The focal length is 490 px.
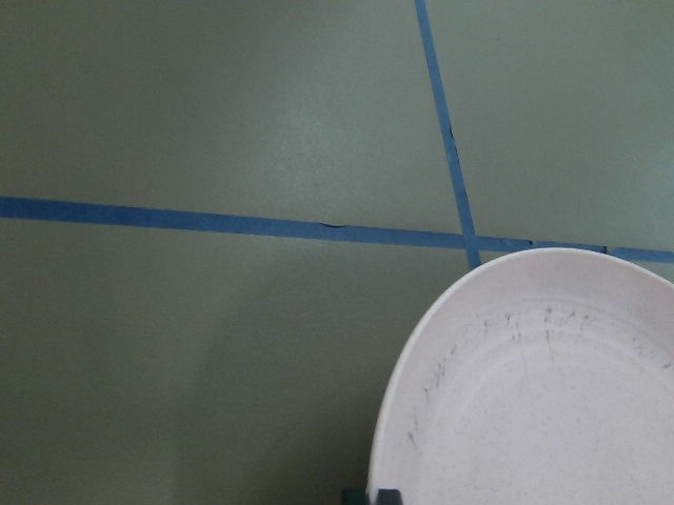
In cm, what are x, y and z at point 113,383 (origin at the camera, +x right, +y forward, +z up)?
(-9.5, 20.7, -5.4)

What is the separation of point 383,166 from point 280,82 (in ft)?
0.265

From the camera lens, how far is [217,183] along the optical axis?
25.7 centimetres

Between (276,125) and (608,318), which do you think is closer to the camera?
(608,318)

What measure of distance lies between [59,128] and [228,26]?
11.9 cm

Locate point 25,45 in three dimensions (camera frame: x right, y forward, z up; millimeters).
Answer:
(-154, 241, 104)

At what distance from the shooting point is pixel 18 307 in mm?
202

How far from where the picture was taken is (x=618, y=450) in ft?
0.741

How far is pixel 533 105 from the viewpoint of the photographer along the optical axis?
38.5cm

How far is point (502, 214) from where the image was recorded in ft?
1.087

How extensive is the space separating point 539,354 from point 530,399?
0.070 ft

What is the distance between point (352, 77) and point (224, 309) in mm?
179

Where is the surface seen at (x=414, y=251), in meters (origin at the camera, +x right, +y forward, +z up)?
(0.046, 0.292, 0.002)

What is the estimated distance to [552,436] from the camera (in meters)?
0.217

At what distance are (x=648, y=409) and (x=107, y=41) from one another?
1.089 ft

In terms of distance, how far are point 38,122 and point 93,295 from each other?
8.9 cm

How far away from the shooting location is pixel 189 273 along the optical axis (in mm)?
235

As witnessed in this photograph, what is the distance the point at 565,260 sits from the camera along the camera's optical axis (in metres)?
0.219

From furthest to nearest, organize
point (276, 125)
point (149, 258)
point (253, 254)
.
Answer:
point (276, 125), point (253, 254), point (149, 258)

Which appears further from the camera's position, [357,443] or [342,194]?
[342,194]

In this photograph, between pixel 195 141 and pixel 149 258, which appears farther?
pixel 195 141

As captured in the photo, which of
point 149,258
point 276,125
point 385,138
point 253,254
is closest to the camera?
point 149,258

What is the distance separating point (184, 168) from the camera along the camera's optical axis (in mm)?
252
